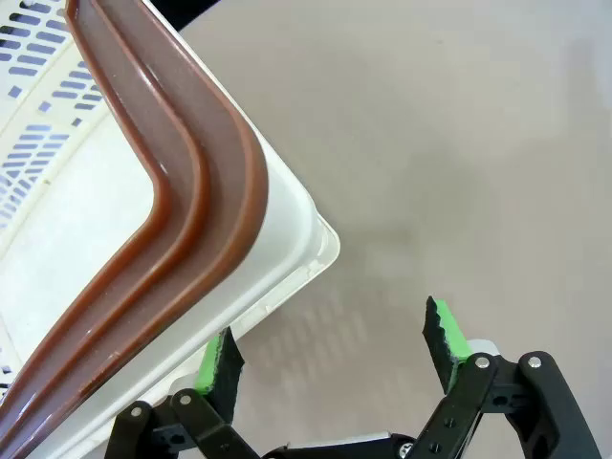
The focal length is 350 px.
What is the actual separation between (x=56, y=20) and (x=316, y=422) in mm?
355

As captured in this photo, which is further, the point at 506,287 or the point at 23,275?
the point at 23,275

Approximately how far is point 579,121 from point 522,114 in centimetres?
6.1

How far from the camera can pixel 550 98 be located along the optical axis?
0.226 meters

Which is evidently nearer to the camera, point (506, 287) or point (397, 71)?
point (506, 287)

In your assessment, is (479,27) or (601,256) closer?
(601,256)

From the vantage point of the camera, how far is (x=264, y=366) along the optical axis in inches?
9.68

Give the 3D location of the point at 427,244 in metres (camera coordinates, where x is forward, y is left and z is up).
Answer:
(0.235, -0.086, -0.006)

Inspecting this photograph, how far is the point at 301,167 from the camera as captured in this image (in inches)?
9.95

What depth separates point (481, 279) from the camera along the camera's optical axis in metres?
0.227

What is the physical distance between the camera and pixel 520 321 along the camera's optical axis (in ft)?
0.719

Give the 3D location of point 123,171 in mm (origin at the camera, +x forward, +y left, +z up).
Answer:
(276, 162, 56)

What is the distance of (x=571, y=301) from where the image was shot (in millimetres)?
213

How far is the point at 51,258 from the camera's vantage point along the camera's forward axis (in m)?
0.285

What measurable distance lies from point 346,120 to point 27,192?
323 mm

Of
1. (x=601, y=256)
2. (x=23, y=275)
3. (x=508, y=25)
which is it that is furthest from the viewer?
(x=23, y=275)

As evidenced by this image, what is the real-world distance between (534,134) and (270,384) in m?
0.285

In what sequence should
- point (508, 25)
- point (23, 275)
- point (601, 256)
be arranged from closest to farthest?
point (601, 256), point (508, 25), point (23, 275)

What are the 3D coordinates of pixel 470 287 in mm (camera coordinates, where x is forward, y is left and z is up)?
(228, -118, -37)

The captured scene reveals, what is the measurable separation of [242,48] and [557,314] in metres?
0.340

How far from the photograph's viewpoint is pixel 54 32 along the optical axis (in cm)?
17.2

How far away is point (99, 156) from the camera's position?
0.282 meters

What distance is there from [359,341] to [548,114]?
24.0cm
